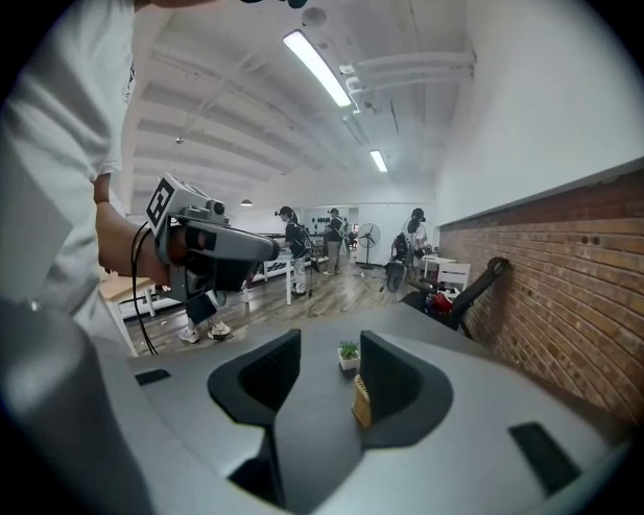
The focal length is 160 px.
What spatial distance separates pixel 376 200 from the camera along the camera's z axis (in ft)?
15.784

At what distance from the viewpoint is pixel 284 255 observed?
2.496 m

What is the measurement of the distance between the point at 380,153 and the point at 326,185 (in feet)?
8.703

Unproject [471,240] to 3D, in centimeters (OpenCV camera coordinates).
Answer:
(208.5, -23.3, 168.0)

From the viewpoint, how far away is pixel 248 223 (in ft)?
18.491

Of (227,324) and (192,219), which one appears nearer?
(192,219)

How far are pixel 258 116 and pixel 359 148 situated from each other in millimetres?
2650

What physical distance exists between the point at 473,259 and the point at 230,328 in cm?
327.0

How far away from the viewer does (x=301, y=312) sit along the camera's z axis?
227.9cm

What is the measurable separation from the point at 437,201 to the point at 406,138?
6.595ft

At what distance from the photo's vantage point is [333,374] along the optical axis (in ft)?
1.273

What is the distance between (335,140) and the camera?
341.1 centimetres

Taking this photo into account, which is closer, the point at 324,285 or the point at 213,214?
the point at 213,214

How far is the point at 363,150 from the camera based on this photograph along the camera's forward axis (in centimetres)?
377.7

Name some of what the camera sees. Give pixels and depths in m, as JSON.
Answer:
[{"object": "plant", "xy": [348, 356], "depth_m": 0.404}]

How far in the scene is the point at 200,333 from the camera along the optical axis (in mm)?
1558

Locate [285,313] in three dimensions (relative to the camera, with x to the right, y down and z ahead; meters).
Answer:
(-0.539, 0.821, 2.224)

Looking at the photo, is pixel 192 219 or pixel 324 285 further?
pixel 324 285
